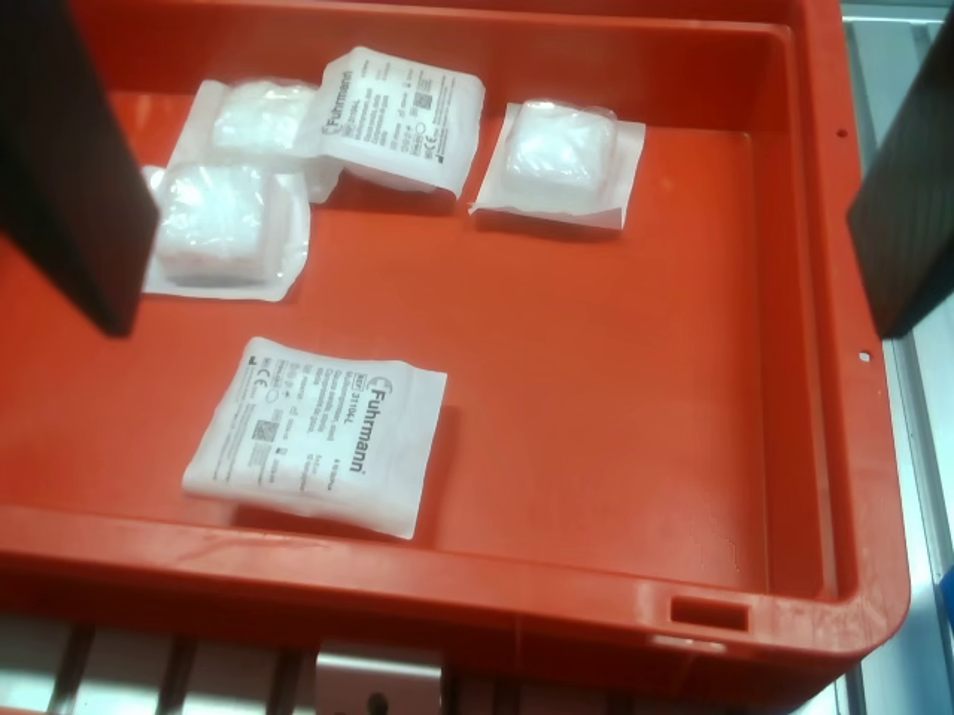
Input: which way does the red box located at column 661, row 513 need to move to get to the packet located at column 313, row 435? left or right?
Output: left
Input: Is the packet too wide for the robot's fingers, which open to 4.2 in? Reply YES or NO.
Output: NO
